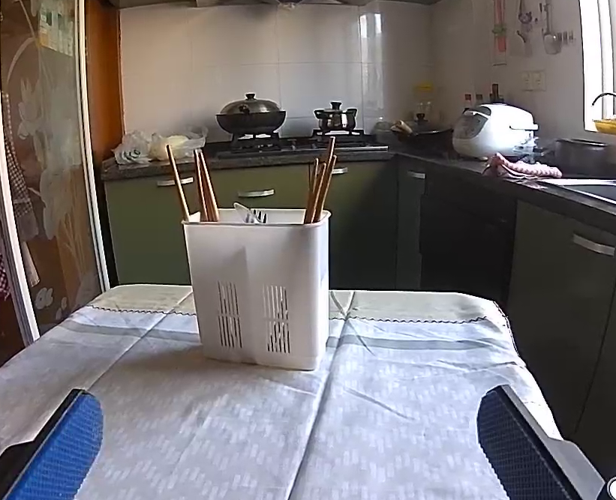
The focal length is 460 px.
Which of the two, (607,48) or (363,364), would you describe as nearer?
(363,364)

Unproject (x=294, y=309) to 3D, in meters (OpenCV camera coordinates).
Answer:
(-0.013, 0.058, 0.450)

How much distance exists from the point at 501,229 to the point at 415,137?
941 mm

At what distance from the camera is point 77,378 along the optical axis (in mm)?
450

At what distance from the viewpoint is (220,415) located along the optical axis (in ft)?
1.306

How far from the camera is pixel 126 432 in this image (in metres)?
0.367

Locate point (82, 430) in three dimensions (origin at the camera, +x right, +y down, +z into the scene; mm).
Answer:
(-54, 43, 95)

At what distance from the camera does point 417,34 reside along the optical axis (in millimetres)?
2382

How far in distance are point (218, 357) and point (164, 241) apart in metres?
1.507

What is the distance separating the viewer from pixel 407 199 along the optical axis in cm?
193.4

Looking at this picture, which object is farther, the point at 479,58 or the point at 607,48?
the point at 479,58

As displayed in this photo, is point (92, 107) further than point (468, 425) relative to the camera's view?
Yes

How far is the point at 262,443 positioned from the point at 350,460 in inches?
2.97

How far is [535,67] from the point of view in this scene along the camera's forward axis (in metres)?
1.703

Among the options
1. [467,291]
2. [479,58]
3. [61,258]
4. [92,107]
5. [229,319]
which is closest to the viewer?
[229,319]

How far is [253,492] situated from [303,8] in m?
2.427

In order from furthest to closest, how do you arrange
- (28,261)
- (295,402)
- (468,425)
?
1. (28,261)
2. (295,402)
3. (468,425)

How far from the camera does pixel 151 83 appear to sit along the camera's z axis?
7.210 feet

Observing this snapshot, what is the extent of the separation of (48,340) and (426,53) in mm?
2482

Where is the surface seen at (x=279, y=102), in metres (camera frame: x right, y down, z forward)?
(-0.144, -0.777, 2.344)

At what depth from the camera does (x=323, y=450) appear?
34.8cm

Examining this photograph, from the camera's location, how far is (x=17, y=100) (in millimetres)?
995

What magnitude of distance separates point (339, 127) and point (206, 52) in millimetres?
802
